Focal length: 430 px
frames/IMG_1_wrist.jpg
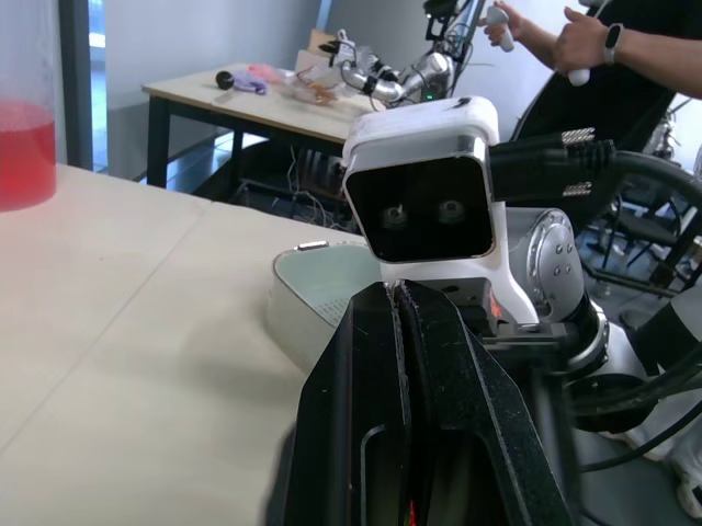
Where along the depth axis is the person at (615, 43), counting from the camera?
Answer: 83.9 centimetres
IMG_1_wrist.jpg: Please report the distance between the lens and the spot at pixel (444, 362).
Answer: 6.5 centimetres
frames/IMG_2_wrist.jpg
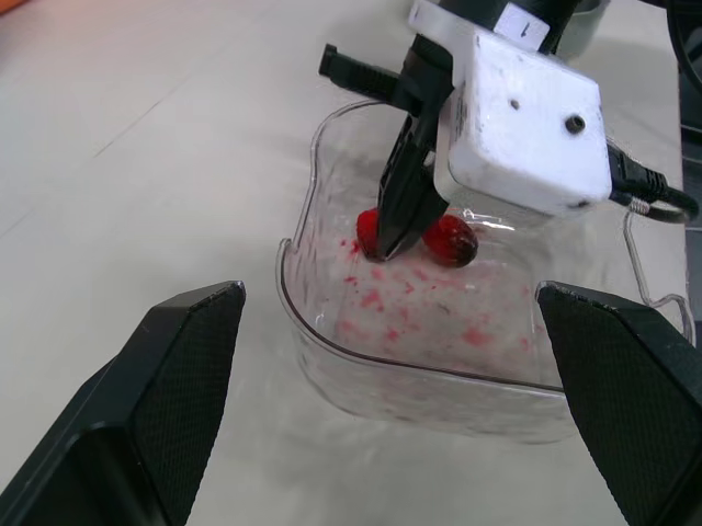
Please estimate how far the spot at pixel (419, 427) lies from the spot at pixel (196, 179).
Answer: 20.6 centimetres
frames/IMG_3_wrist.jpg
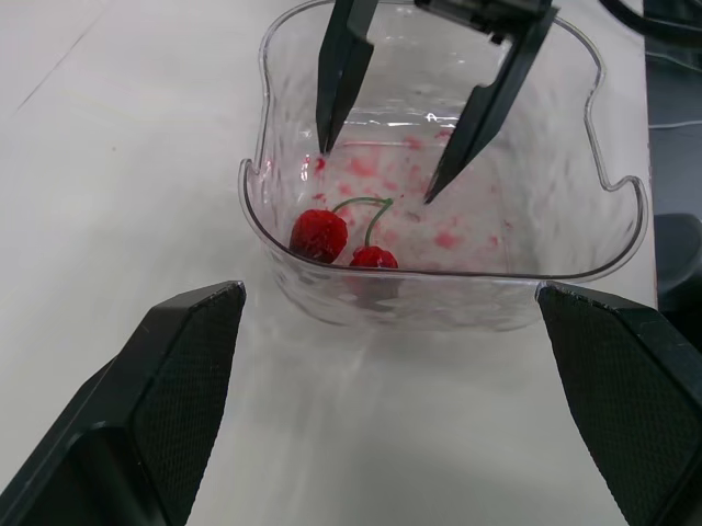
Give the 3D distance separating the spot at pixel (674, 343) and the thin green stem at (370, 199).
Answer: 18.4 centimetres
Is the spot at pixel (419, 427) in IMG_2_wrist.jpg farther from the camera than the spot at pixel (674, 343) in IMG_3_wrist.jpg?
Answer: Yes
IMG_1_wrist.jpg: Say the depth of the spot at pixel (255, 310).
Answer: 46.0 centimetres
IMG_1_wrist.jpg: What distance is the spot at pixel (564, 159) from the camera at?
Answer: 11.2 centimetres
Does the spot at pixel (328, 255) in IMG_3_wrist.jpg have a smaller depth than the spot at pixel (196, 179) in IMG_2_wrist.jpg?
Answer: Yes
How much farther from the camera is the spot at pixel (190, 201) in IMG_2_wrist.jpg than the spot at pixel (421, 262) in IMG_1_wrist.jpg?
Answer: 12.8 centimetres
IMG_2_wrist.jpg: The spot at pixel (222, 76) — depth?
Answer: 35.7 centimetres
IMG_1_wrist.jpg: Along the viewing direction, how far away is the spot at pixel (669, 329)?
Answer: 27.4 centimetres
